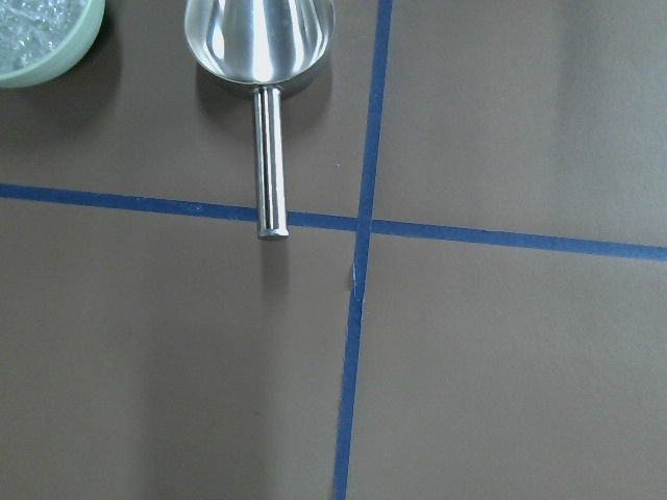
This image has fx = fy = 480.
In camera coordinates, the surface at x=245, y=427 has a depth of 13.2 in.
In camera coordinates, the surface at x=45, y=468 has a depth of 13.0 in.
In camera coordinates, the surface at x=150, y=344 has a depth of 13.2 in.
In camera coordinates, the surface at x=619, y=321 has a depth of 13.5 in.
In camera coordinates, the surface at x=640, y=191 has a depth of 13.7 in.
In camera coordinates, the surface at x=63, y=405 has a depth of 13.1 in.
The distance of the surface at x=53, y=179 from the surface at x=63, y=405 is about 6.2 in.
